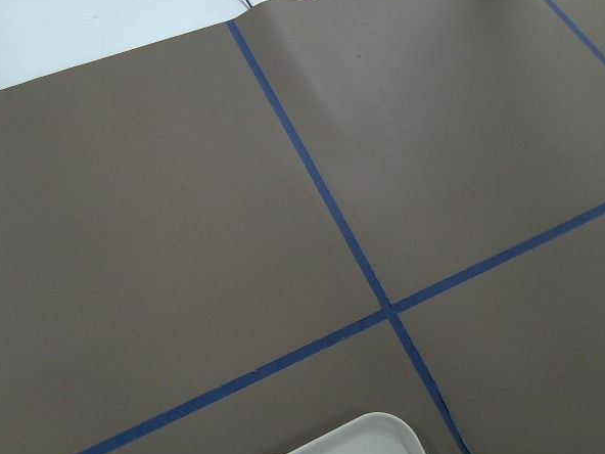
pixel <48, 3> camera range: 72.4 centimetres
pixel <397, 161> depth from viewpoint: 50.6 centimetres
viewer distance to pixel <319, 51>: 56.6 centimetres
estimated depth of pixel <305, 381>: 40.8 centimetres
